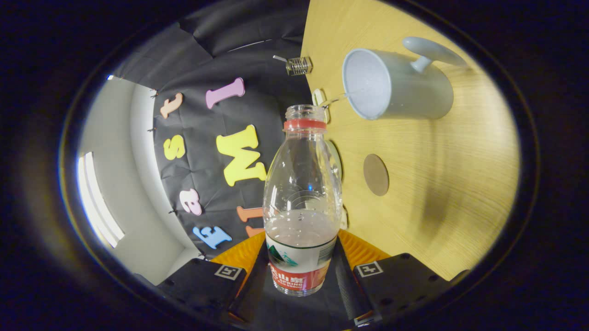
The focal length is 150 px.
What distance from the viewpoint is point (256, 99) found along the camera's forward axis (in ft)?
2.49

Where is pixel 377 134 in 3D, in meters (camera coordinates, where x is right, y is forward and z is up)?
(0.175, 0.294, 0.095)

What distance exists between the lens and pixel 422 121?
158 mm

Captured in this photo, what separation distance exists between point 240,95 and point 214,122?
0.26m

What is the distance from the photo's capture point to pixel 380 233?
349 mm

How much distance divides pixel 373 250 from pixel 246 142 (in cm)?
85.6

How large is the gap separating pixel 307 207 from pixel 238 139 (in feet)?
2.80

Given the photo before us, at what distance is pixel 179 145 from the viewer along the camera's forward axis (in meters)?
0.87

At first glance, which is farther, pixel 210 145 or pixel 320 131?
pixel 210 145

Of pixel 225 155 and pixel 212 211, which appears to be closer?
pixel 225 155

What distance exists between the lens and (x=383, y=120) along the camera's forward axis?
259 millimetres

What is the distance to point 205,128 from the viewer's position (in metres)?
0.83

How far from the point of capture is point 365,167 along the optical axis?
38.9 cm

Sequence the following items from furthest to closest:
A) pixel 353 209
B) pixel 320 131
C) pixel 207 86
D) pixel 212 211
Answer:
pixel 212 211 → pixel 207 86 → pixel 353 209 → pixel 320 131

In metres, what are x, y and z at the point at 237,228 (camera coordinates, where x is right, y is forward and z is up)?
(-0.446, 0.958, -0.476)

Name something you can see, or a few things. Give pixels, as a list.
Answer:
- black cloth booth wall (221, 54)
- clear plastic bottle (301, 193)

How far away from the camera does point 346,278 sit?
2.53 inches

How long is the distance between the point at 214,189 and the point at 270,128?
606 mm
